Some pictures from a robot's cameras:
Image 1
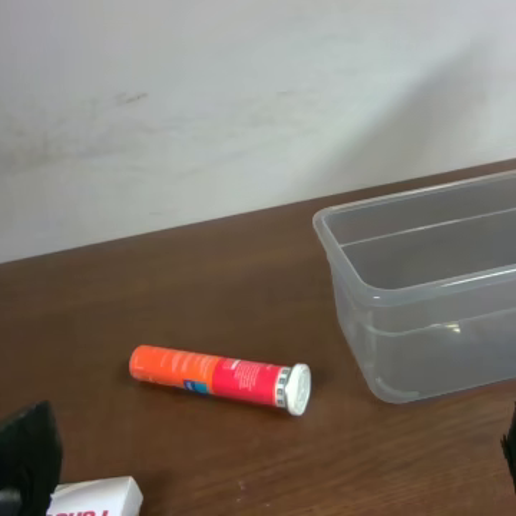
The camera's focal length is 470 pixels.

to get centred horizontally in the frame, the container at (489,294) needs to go left.
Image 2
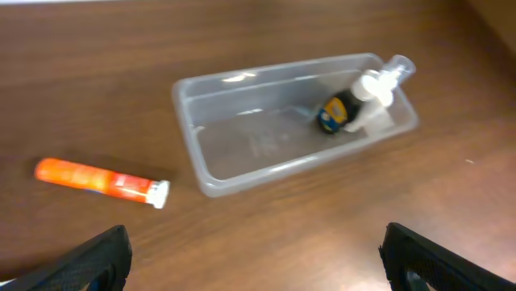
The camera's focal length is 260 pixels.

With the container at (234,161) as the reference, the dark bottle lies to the right in the picture.
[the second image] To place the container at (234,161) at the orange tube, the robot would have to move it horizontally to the left in the image.
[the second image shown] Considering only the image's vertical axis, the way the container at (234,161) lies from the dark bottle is down.
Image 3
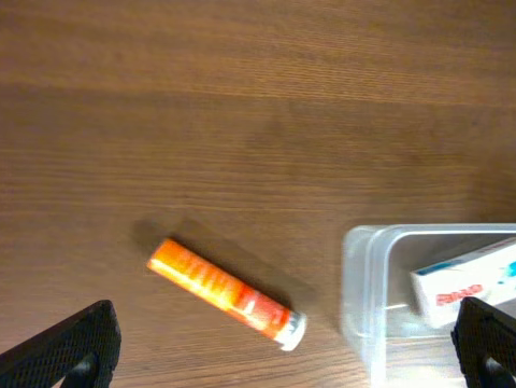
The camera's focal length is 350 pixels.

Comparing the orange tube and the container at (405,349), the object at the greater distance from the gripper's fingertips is the container.
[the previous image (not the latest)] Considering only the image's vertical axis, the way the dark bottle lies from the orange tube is up.
